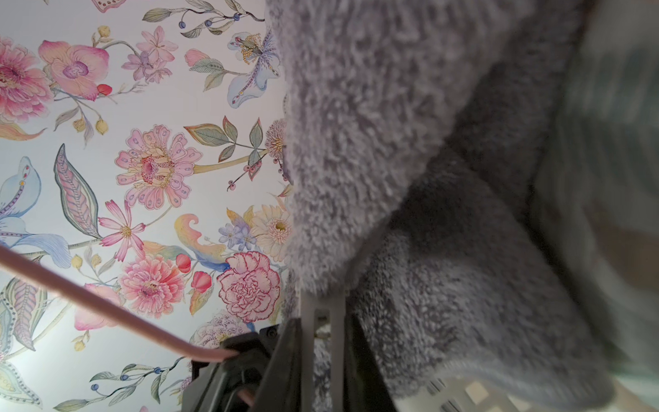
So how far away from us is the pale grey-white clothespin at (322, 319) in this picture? 94 millimetres
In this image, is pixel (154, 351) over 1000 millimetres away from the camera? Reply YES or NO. NO
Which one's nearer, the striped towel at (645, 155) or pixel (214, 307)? the striped towel at (645, 155)
